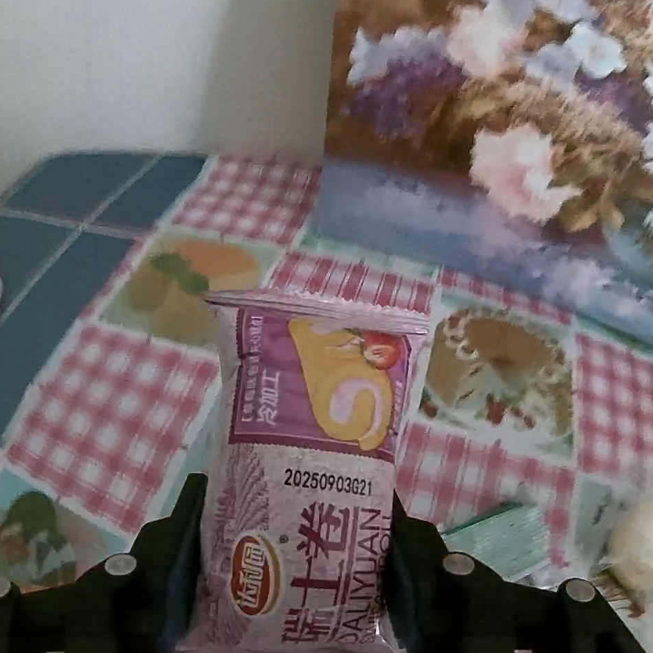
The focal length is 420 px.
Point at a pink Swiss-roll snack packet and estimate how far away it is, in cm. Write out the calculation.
Pixel: (318, 373)
Edge pixels: (209, 476), (393, 491)
Span in the image = √((393 - 209)² + (491 - 476)²) = 185 px
Actual span ≈ 4.1 cm
Distance = focal length · actual span / span in the image = 420 · 4.1 / 185 = 9.3 cm
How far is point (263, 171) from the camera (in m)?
0.404
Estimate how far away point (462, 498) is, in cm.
22.5
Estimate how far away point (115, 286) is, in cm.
33.0
